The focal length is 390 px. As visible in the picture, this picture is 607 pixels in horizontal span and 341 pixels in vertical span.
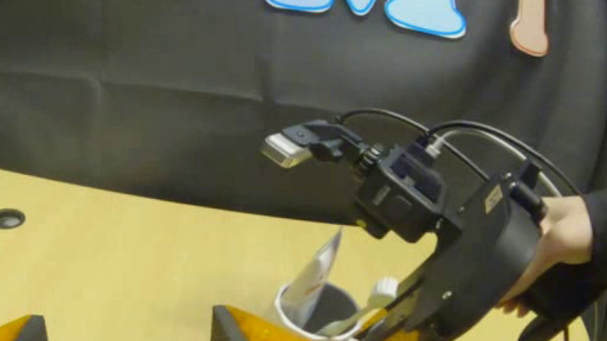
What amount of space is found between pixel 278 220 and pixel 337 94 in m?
0.290

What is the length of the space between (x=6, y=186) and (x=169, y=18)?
480 mm

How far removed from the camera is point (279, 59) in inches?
25.93

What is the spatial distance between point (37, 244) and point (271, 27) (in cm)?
56.5

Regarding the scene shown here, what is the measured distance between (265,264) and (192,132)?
12.19 inches

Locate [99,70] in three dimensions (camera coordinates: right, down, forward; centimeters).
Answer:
(-36.3, -21.5, 60.1)

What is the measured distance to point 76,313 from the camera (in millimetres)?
359

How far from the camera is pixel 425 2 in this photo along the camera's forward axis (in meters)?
0.663

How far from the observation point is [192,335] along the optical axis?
40.1 cm

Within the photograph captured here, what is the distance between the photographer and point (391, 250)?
0.741 meters

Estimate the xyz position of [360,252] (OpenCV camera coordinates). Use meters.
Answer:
(0.117, 0.169, 0.702)

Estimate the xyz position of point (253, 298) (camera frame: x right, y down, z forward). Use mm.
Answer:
(-55, 199, 500)

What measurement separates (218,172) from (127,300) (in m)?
0.367

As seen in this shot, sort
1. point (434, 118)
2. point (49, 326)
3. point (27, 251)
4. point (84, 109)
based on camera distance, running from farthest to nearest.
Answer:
point (434, 118) > point (84, 109) > point (27, 251) > point (49, 326)

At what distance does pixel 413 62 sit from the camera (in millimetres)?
705

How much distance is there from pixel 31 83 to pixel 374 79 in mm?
677

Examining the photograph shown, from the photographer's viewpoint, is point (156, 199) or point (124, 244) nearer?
point (124, 244)

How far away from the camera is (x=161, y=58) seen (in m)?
0.617

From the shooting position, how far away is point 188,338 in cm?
39.6

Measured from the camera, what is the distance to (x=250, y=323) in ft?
0.450

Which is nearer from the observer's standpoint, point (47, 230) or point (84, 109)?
point (47, 230)

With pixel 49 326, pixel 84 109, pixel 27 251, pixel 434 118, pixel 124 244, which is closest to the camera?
pixel 49 326
